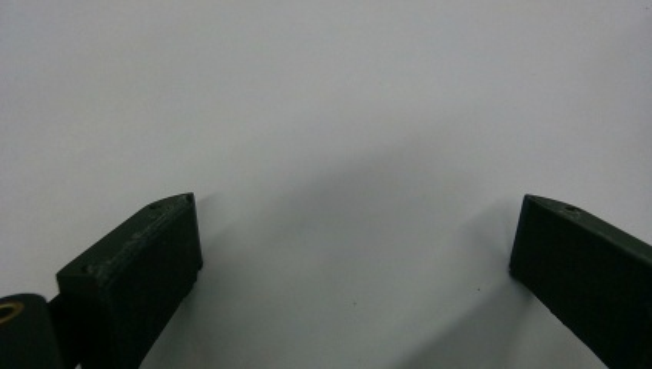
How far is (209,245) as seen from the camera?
104 mm

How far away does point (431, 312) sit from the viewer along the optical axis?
0.306ft

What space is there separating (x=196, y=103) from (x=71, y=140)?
0.154 ft

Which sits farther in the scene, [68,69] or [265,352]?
[68,69]

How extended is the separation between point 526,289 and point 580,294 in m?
0.031

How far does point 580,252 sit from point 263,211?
0.083 m

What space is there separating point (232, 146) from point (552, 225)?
0.098m

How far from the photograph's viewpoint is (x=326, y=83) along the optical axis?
0.133 metres

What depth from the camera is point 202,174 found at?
0.377ft

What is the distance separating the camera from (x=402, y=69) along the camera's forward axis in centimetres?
13.6

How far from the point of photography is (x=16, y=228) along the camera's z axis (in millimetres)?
107

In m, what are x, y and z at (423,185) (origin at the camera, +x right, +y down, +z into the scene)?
(0.033, 0.000, 0.112)

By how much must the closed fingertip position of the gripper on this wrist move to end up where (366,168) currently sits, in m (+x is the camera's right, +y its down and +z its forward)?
(0.004, -0.013, 0.002)

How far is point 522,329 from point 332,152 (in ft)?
0.254

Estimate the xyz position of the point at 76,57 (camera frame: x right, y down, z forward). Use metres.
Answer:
(-0.108, -0.055, 0.143)

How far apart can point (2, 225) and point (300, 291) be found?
100 millimetres

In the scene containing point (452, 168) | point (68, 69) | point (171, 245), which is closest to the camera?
point (171, 245)

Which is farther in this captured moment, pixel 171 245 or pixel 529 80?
pixel 529 80

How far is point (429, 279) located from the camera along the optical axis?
9.8cm

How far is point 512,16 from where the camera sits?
0.150m

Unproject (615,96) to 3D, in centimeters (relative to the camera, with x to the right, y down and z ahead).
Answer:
(11.2, -3.4, 12.8)

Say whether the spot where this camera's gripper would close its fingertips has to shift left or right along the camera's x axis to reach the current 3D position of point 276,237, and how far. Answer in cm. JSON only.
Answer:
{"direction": "left", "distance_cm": 2.5}

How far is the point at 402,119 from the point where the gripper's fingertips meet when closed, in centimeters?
3.9

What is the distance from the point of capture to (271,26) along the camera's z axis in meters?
0.150

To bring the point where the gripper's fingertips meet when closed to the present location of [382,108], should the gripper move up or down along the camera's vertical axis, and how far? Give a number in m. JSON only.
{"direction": "up", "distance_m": 0.037}

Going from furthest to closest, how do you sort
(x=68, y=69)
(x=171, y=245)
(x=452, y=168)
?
(x=68, y=69), (x=452, y=168), (x=171, y=245)

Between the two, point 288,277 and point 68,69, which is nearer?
point 288,277
